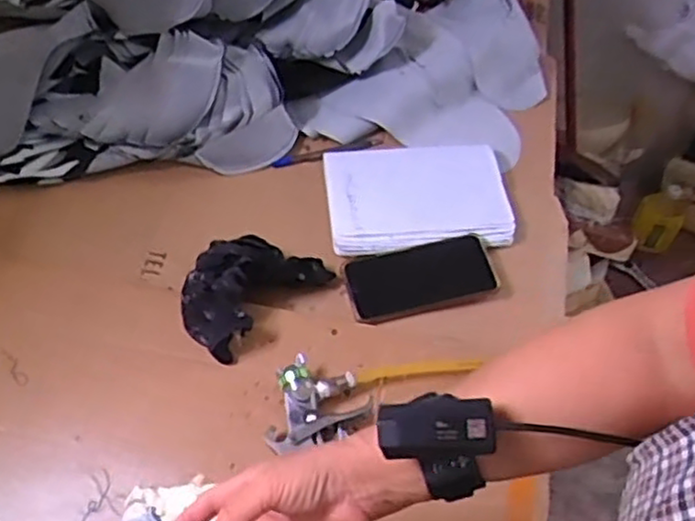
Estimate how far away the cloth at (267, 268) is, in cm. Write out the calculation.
Opposite edges: (208, 352), (321, 259)
True size: about 14.9 cm
Size in the image = sqrt((321 - 208)^2 + (352 - 259)^2) = 146 px
Focal length: about 700 px
Distance from the camera = focal length * true size / size in the image = 700 * 14.9 / 146 = 71.4 cm
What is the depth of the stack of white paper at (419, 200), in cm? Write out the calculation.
Opposite edges: (327, 205), (507, 193)
True size: about 21.2 cm
Size in the image = sqrt((507 - 327)^2 + (205 - 193)^2) = 180 px
Distance from the camera = focal length * true size / size in the image = 700 * 21.2 / 180 = 82.4 cm
